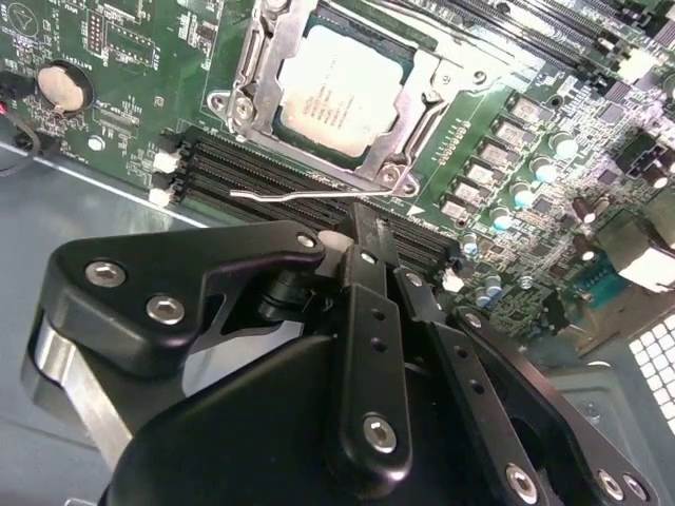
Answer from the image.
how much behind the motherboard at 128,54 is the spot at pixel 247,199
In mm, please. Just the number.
36
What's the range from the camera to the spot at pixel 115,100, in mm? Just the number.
191
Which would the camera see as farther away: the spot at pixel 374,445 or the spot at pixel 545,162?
spot at pixel 545,162
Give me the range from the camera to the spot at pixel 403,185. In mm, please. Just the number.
197
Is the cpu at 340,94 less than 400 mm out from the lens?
yes
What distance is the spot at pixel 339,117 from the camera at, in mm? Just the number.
173
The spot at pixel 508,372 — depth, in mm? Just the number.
102
